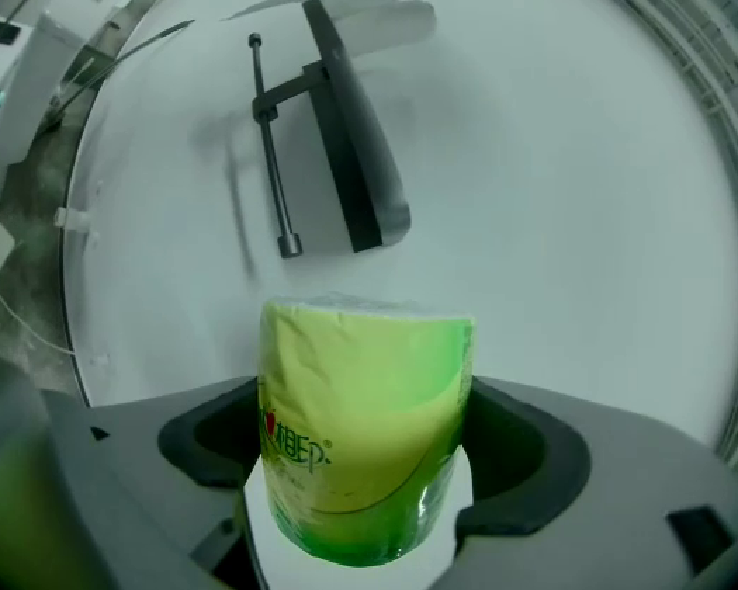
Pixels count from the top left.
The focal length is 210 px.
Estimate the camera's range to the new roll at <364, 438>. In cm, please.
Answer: 6.6 cm.
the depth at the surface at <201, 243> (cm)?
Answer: Roughly 23.2 cm.
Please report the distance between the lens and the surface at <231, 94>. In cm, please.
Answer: Roughly 21.3 cm from the viewpoint.
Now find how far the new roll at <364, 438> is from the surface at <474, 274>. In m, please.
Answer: I'd say 0.191 m.
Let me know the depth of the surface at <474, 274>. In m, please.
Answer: Approximately 0.207 m.
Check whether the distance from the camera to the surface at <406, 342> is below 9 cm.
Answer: Yep.
